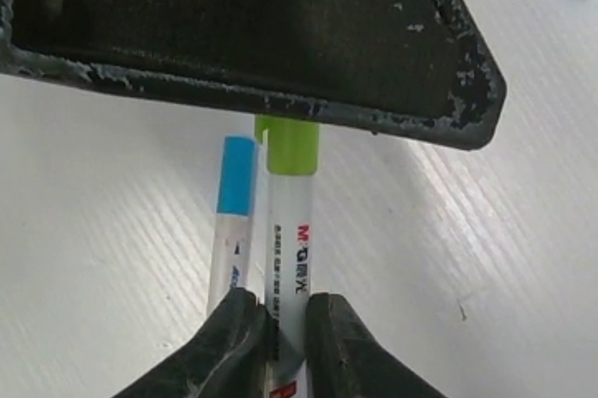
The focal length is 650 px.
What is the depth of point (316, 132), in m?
0.14
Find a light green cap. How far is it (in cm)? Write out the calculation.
Position in the image: (293, 139)
Endpoints: (266, 146), (317, 146)
Size in pixels = 317 − 266 = 51 px
Actual size ≈ 1.1 cm
Distance = focal length × actual size ÷ size in pixels = 650 × 1.1 ÷ 51 = 14.0 cm
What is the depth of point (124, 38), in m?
0.09
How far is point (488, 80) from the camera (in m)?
0.11
